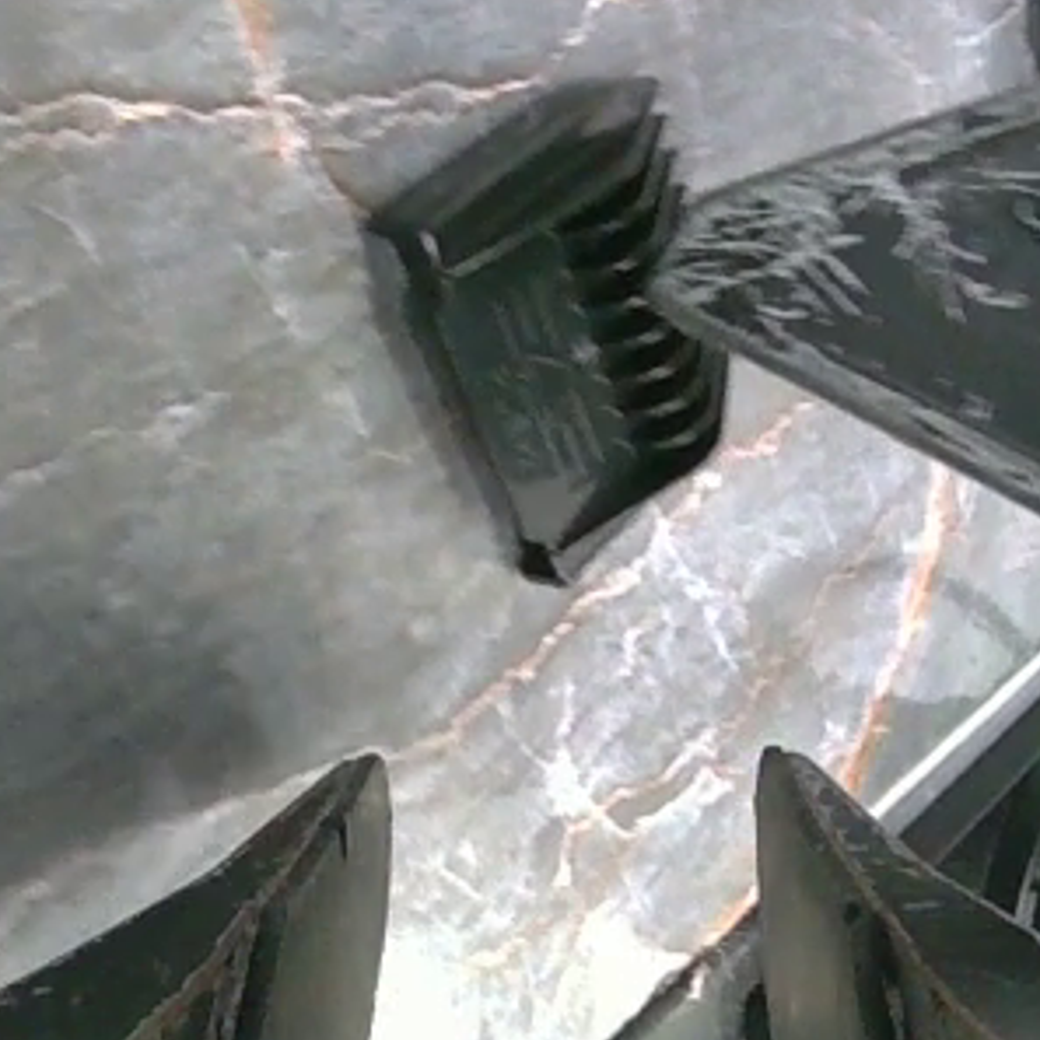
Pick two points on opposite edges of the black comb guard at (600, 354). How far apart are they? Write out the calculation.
True size ~ 4.8 cm
Edge pixels: (495, 130), (664, 488)
Size in pixels = sqrt((664 - 495)**2 + (488 - 130)**2) = 396 px
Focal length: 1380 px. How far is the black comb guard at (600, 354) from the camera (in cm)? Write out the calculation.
Distance from the camera = focal length * true size / size in pixels = 1380 * 4.8 / 396 = 16.7 cm
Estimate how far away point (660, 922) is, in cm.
21.5
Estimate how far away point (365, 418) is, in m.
0.15
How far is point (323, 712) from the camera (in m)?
0.16
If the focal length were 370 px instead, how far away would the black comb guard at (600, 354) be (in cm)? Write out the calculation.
Distance from the camera = focal length * true size / size in pixels = 370 * 4.8 / 396 = 4.5 cm
